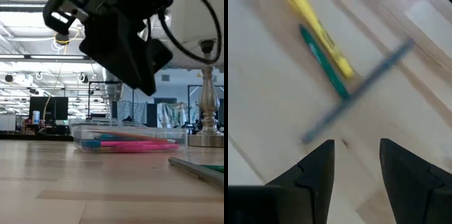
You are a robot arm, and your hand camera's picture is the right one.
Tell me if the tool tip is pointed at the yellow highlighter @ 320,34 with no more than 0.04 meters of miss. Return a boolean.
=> false
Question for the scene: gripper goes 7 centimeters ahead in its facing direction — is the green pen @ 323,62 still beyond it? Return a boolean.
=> true
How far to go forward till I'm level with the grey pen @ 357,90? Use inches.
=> ~3.8 inches
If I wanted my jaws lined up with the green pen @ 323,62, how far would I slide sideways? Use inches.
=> left: 1.1 inches
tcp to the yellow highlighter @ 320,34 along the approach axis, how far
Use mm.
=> ~118 millimeters
